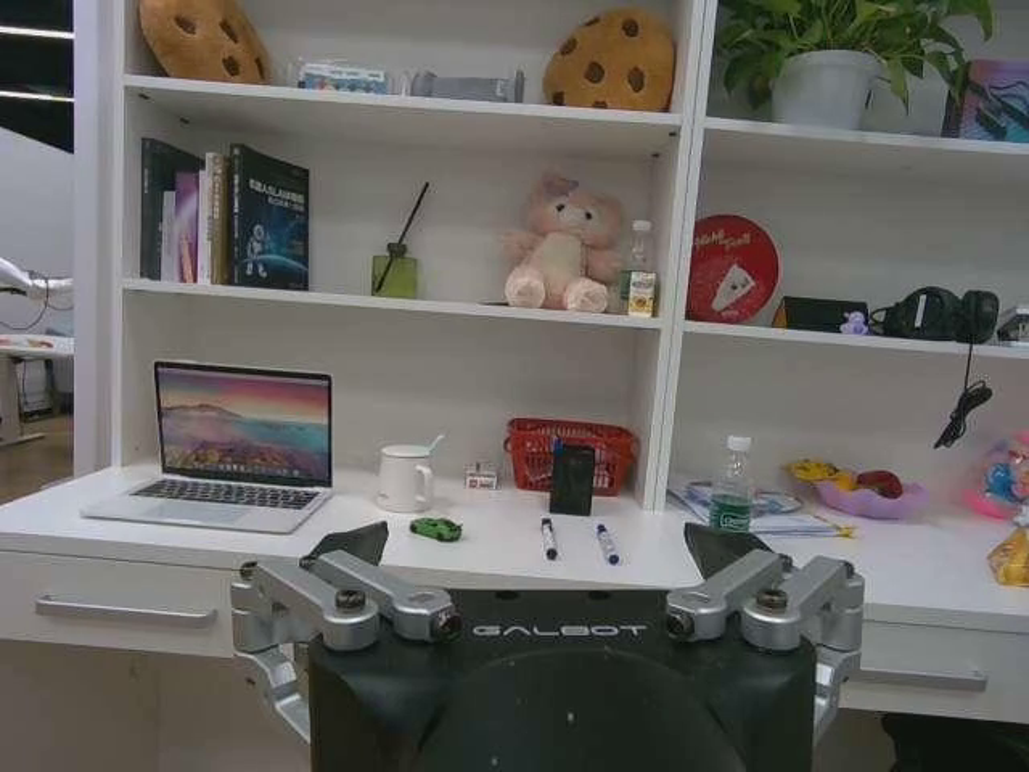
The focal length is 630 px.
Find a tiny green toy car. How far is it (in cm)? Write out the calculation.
Location: (441, 529)
Edge pixels: (410, 529), (460, 529)
Span in the image = 460 − 410 = 50 px
Real span ≈ 7.6 cm
Distance = focal length × real span / span in the image = 630 × 7.6 / 50 = 95.8 cm
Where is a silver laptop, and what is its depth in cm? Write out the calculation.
Location: (245, 433)
Edge pixels: (204, 527), (218, 365)
Span in the image = √((218 − 204)² + (527 − 365)²) = 163 px
Real span ≈ 25.0 cm
Distance = focal length × real span / span in the image = 630 × 25.0 / 163 = 96.6 cm
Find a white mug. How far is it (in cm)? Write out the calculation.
Location: (405, 473)
Edge pixels: (405, 446), (405, 512)
Span in the image = 512 − 446 = 66 px
Real span ≈ 10.6 cm
Distance = focal length × real span / span in the image = 630 × 10.6 / 66 = 101.2 cm
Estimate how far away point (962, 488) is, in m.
1.359
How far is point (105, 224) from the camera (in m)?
1.349
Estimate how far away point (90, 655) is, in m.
1.071
